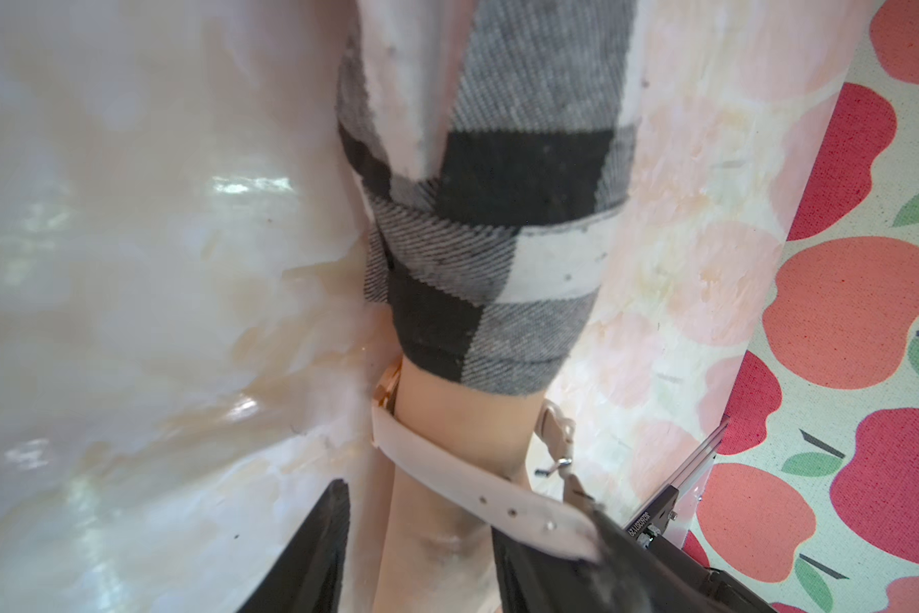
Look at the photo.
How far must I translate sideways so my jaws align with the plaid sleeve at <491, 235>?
right by 1.1 centimetres
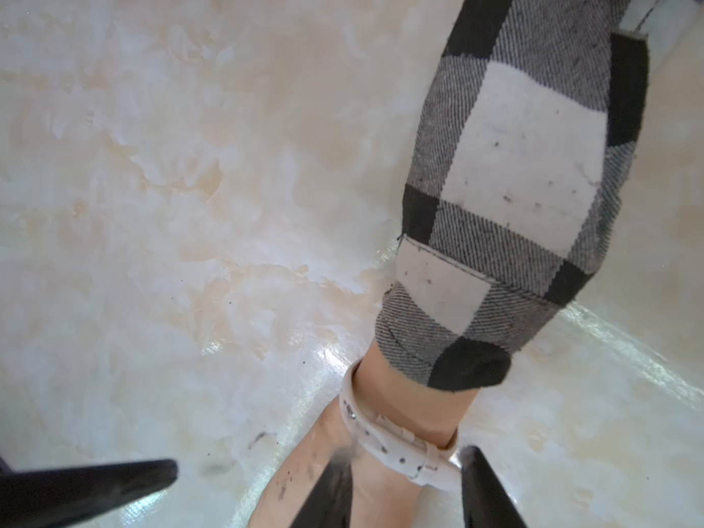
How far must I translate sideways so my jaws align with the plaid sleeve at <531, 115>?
right by 3.1 centimetres
